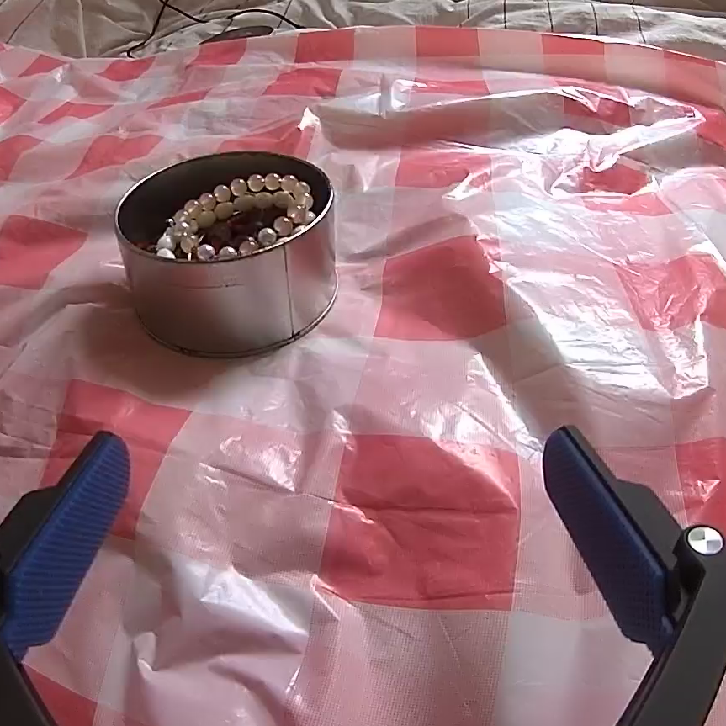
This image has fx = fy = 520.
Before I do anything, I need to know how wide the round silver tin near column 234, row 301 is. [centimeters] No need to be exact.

9 centimeters.

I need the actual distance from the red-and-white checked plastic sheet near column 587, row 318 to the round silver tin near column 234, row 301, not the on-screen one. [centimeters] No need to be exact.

14 centimeters.

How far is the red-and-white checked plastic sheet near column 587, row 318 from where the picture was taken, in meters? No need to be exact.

0.19 meters.

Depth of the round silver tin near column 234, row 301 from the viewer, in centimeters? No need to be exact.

20 centimeters.

